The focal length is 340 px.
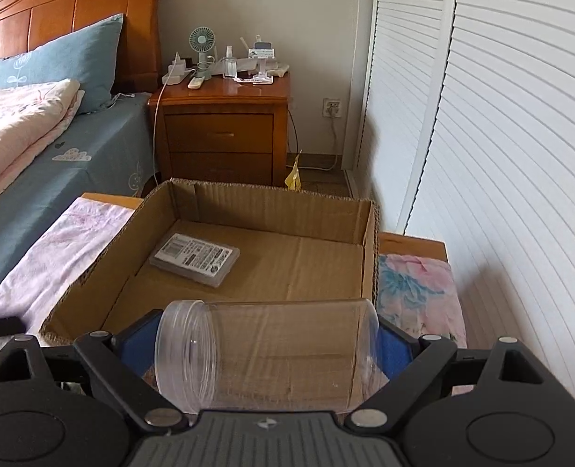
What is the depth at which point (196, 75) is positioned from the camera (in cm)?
117.5

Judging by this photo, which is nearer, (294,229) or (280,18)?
(294,229)

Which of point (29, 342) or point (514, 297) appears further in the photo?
point (514, 297)

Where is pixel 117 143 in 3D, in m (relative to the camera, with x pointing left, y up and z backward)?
(0.495, 0.266, -0.917)

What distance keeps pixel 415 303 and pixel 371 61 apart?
3.924 ft

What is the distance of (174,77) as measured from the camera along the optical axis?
115.2 centimetres

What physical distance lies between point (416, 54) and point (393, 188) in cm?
40.8

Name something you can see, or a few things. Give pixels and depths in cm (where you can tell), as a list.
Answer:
- open cardboard box [366,223]
- pink floral cloth [45,271]: 36.9 cm
- flat clear plastic case [195,259]
- clear plastic jar [269,354]
- bed [21,176]: 71.5 cm
- wooden nightstand [222,134]: 113.9 cm

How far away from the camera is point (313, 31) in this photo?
1.256m

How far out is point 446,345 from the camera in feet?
0.286

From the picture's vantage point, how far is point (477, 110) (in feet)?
1.584

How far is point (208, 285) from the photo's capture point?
0.352 m

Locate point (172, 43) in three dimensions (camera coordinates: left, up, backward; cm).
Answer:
(46.7, 79.1, -124.0)

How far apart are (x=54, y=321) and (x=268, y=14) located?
1.368m

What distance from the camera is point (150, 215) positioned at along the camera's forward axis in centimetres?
37.6

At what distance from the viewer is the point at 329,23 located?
1.234 metres

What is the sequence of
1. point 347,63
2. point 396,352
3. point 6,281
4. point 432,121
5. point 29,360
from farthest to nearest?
point 347,63 → point 432,121 → point 6,281 → point 396,352 → point 29,360

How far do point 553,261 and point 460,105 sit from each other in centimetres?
34.3
